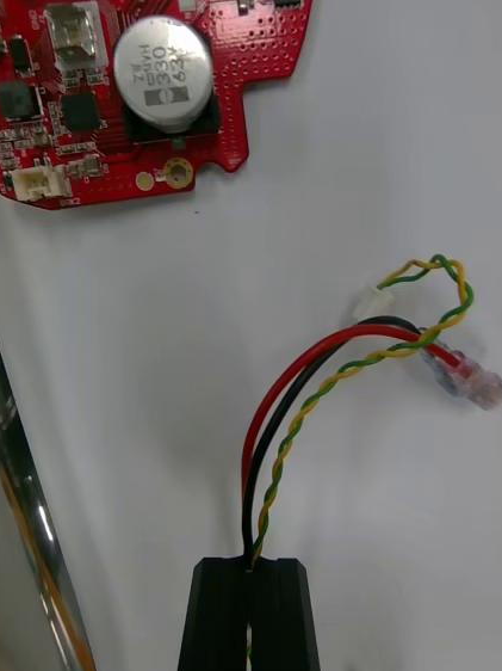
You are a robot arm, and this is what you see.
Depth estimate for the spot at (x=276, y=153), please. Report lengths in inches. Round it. I'd say 4 inches.
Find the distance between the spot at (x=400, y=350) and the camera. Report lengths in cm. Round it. Roughly 11 centimetres.
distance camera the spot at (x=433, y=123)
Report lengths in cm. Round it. That's 10 centimetres.
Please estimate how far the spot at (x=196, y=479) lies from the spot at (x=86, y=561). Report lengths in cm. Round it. Just about 4 centimetres.
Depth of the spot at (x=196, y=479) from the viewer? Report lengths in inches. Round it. Maybe 5 inches.
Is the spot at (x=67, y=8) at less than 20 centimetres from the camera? Yes.
